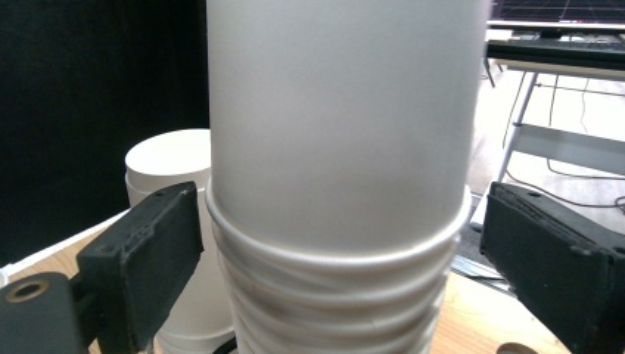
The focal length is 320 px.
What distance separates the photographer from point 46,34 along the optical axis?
90.1 centimetres

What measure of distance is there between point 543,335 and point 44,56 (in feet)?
4.18

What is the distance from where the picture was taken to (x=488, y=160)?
197.9 cm

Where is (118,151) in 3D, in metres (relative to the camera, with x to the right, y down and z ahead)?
(-0.700, -0.092, 1.155)

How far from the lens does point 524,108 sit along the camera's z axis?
4.585ft

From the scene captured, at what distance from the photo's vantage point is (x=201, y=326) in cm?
19.1

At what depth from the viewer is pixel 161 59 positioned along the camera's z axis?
1.18 m

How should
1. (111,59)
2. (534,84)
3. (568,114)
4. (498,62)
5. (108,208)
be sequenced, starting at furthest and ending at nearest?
(568,114) > (534,84) > (108,208) > (111,59) > (498,62)

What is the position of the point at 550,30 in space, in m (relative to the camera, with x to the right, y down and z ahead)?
(0.959, -0.587, 1.277)

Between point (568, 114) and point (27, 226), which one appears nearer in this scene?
point (27, 226)

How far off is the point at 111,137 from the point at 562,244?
1.31 metres

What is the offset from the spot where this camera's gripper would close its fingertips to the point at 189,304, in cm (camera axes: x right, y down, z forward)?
(-7.9, 6.7, 7.2)

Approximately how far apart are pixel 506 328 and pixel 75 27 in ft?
4.12

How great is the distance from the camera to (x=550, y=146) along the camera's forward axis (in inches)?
57.63

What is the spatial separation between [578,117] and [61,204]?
219.4 centimetres

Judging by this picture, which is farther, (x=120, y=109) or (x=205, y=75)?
(x=205, y=75)

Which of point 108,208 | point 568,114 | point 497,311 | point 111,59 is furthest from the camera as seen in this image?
point 568,114

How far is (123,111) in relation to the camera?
1129mm

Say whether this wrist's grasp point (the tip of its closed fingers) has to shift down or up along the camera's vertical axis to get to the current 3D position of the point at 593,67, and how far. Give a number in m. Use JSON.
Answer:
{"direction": "up", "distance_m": 0.275}

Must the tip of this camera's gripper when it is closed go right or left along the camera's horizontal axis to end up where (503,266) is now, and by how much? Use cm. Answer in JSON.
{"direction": "right", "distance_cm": 4.2}

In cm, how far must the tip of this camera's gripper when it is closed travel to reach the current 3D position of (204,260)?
10.1

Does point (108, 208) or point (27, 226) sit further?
point (108, 208)

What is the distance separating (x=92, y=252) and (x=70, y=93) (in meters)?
1.20

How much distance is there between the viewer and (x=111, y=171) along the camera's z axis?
3.792 ft

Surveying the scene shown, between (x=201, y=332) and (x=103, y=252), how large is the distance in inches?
6.12

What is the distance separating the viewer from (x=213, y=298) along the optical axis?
187 millimetres

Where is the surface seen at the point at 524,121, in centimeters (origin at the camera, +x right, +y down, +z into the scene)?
(107.4, -27.7, 161.2)
